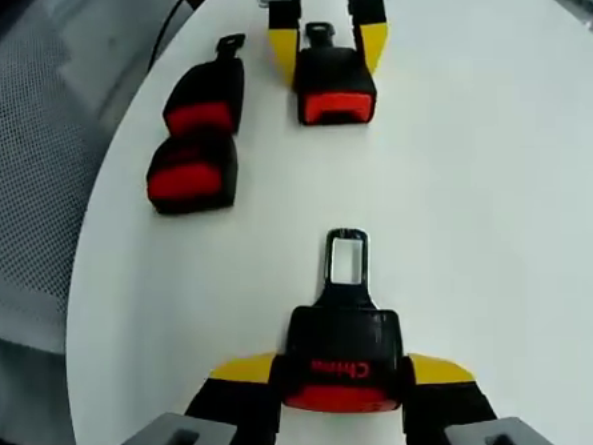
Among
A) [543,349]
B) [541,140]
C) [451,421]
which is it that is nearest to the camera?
[451,421]

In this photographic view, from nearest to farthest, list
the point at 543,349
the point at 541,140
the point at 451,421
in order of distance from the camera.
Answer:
the point at 451,421, the point at 543,349, the point at 541,140

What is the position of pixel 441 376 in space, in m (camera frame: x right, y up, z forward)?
(0.049, -0.055, 0.079)

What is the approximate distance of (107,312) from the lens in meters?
0.15

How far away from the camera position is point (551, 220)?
0.490 ft

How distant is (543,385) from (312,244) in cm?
18.1

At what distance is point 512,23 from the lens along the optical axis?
0.29m

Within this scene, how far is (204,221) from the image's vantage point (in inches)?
6.69

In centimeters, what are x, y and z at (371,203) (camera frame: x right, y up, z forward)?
(4.5, 1.2, 16.6)

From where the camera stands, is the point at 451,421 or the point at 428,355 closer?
the point at 451,421

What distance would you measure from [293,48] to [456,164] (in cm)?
14.7

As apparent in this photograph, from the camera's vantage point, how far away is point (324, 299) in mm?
132

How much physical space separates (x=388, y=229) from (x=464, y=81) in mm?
183

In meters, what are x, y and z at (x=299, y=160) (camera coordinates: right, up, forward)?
(0.001, 0.041, 0.183)

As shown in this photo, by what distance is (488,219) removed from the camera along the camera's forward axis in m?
0.15

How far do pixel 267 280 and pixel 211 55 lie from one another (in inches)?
9.36

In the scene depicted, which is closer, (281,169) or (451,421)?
(451,421)

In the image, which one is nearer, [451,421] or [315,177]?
[451,421]

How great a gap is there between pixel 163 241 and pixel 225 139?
7.5 cm

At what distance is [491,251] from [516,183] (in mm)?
67

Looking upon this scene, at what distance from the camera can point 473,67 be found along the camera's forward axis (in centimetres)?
22.4

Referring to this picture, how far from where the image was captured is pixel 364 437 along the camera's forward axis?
0.11m

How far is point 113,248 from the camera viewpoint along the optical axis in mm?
167
